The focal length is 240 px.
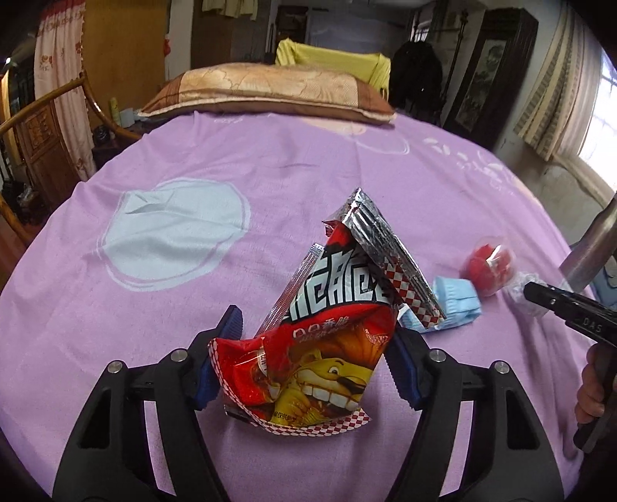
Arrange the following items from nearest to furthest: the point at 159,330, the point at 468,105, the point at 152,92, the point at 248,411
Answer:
the point at 248,411 < the point at 159,330 < the point at 468,105 < the point at 152,92

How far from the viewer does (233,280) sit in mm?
166

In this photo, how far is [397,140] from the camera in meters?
0.447

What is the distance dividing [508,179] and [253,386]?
73.5 centimetres

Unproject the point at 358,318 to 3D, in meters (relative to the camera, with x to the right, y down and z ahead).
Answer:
(0.017, 0.025, 0.080)

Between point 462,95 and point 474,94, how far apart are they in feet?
0.589

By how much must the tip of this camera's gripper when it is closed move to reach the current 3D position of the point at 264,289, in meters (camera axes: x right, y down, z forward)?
(-0.032, -0.005, 0.034)

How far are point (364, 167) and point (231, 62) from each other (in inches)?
86.68

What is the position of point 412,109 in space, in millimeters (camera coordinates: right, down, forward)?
(1064, -1426, 2000)

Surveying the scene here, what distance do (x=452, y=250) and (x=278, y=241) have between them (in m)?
0.183

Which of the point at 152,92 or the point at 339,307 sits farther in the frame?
the point at 152,92

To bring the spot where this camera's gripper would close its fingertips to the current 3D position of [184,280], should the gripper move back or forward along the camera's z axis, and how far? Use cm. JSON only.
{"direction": "forward", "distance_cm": 2.7}

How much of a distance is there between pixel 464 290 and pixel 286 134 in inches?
13.51

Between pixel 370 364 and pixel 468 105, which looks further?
pixel 468 105

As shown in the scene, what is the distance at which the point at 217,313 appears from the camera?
14.6cm

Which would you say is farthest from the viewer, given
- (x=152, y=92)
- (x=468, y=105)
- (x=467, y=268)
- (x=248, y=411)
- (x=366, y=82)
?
(x=152, y=92)

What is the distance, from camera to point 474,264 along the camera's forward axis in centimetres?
18.3

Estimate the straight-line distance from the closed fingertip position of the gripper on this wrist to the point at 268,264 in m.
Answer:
0.062

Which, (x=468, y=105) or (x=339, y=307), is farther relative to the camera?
(x=468, y=105)

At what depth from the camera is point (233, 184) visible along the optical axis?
0.248 meters

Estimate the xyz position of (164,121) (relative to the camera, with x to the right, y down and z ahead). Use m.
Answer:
(-0.314, -0.273, 0.391)

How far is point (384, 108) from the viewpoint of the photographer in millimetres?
476

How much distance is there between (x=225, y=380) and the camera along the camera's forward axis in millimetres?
75

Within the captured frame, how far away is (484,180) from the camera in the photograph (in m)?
0.405

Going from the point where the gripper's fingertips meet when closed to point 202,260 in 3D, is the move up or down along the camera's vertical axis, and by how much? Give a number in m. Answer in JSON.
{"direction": "up", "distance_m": 0.024}

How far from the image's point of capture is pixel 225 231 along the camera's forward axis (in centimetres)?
19.7

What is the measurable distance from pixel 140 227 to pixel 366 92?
1.762 feet
